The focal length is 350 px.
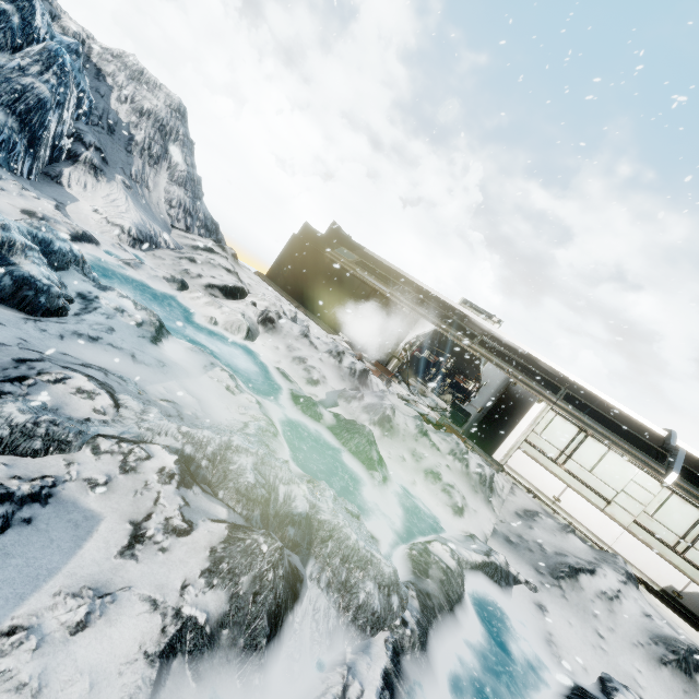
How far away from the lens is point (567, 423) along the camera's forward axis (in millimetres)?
11836

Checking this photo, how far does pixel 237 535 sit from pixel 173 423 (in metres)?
1.65

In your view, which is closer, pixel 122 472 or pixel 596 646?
pixel 122 472

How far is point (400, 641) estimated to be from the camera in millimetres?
3785

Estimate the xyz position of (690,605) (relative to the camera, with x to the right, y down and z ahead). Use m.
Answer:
(9.61, 7.21, 9.84)

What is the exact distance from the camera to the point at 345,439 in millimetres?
7906

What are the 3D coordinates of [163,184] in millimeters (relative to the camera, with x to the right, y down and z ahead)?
(-8204, -7290, 15398)

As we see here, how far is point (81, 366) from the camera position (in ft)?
14.0

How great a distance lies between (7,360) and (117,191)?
1165 cm

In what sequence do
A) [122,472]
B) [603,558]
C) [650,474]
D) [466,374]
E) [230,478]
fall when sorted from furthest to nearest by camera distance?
[466,374]
[650,474]
[603,558]
[230,478]
[122,472]

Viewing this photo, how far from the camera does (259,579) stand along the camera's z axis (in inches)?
118

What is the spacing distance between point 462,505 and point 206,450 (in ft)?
21.9

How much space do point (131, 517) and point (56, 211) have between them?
951 centimetres

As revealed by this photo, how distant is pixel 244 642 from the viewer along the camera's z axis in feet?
9.13

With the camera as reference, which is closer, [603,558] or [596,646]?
[596,646]

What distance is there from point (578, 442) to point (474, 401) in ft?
11.4

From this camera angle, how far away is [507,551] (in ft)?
26.5

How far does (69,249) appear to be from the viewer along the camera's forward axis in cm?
624

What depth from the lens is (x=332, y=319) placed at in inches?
650

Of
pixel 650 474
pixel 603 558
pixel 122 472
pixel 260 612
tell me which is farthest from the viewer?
pixel 650 474

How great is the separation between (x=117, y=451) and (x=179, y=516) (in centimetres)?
86

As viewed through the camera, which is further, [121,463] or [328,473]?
[328,473]

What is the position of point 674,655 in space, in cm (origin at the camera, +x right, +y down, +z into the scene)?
(644, 607, 693)
